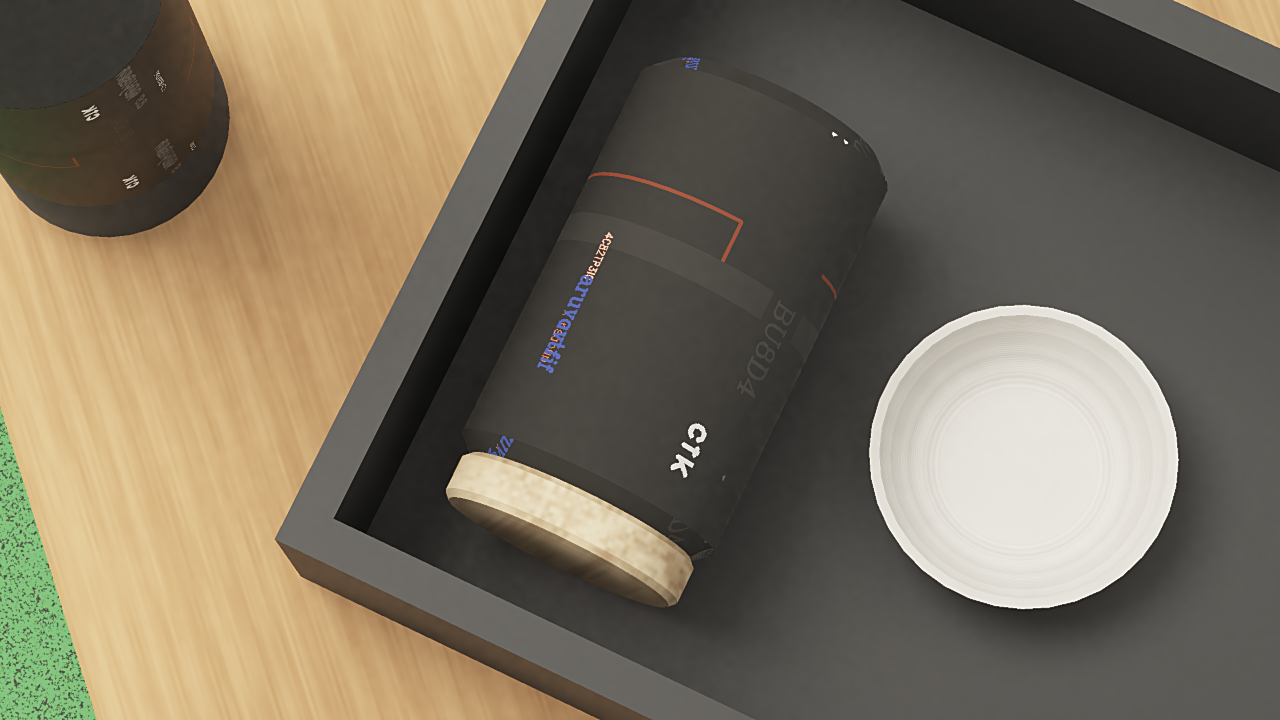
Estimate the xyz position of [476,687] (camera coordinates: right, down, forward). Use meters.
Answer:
(-0.050, 0.101, 1.131)

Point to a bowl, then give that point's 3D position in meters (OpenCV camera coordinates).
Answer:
(1023,456), at (0.118, 0.030, 1.137)

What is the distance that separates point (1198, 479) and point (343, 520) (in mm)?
266

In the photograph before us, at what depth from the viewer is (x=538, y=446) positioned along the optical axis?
3.481ft

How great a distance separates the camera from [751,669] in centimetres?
112.8

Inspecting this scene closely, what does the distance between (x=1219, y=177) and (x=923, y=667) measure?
0.596 feet

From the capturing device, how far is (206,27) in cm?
117.5

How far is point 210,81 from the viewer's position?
1.121 meters

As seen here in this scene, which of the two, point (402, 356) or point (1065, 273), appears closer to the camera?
point (402, 356)

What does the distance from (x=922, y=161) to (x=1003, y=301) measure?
0.052m

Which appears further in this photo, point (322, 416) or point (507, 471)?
point (322, 416)

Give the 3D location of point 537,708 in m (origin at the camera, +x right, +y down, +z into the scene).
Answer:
(-0.031, 0.107, 1.129)

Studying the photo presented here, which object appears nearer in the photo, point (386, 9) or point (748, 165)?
point (748, 165)

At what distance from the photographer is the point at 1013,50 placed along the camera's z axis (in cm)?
116.6

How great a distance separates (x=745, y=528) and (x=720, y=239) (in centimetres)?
11.0

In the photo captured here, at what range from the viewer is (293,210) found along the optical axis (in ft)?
3.813

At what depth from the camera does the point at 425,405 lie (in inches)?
44.76

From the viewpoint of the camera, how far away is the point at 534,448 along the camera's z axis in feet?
3.484
